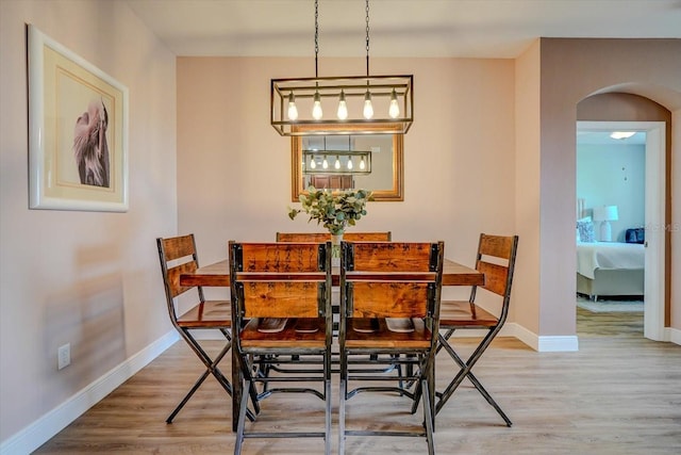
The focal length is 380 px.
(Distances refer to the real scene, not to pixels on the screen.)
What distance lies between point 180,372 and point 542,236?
2896 millimetres

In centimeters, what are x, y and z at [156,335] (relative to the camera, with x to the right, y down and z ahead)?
(-143, 84, 294)

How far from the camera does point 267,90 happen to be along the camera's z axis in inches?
132

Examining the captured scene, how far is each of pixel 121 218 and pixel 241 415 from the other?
5.17 feet

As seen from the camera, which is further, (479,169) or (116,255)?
(479,169)

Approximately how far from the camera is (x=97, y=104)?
7.20 feet

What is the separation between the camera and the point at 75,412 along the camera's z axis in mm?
1968

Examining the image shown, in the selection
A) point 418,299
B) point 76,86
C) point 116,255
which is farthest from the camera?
point 116,255

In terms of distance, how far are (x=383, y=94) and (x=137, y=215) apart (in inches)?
74.5

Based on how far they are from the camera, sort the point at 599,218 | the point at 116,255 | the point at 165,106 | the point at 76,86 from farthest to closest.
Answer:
1. the point at 599,218
2. the point at 165,106
3. the point at 116,255
4. the point at 76,86

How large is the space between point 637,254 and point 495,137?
291 cm

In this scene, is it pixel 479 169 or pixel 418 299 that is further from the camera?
pixel 479 169

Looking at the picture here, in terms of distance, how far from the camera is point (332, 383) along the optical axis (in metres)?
2.47

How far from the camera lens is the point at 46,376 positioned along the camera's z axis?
1796 mm

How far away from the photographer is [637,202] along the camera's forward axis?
7.30m

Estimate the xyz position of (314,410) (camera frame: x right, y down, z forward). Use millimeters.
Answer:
(-142, 999, 2057)

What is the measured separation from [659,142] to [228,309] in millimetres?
3772

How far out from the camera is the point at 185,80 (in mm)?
3350

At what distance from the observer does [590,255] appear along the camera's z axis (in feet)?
15.6

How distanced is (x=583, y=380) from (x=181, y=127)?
364 cm

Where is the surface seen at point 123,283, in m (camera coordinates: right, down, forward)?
(-1.44, 0.37, 2.50)

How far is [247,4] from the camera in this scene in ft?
8.56

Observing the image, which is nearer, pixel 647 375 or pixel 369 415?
pixel 369 415
